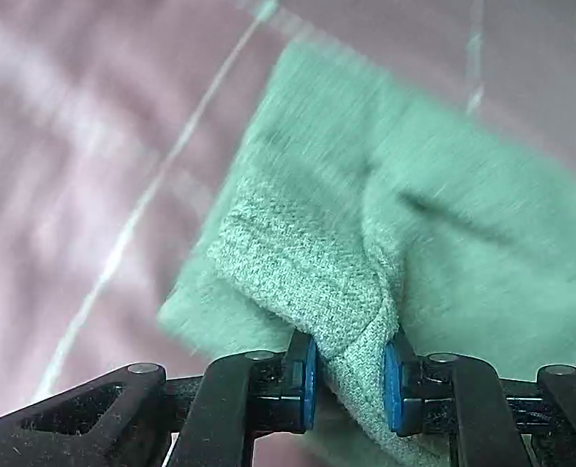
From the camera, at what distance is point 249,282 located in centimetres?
14.9

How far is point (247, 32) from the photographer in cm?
28.3

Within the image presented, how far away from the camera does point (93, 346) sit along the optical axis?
0.519 feet

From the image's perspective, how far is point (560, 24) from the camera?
500 mm

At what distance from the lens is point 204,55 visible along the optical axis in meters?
0.26

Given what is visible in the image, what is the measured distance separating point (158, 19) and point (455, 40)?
0.766 feet

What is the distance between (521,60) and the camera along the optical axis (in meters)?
0.41

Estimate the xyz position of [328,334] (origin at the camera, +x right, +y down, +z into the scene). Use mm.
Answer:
(10, 26, 138)

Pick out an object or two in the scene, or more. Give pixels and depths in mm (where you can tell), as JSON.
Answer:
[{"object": "pants", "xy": [528, 226]}, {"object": "pink bed", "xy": [29, 70], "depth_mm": 207}, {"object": "ribbed cuff", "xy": [300, 262]}]

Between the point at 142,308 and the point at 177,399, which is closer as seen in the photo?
the point at 177,399

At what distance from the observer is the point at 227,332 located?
0.15 meters

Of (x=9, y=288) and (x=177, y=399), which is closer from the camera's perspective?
(x=177, y=399)

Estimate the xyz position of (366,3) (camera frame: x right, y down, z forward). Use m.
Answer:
(0.053, -0.165, 0.358)

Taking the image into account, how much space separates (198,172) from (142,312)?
0.07 metres

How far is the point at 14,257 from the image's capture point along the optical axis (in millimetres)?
163

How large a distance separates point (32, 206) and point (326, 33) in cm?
21.3

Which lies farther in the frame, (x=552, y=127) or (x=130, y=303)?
(x=552, y=127)

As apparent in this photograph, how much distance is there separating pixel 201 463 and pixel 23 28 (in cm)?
22.3
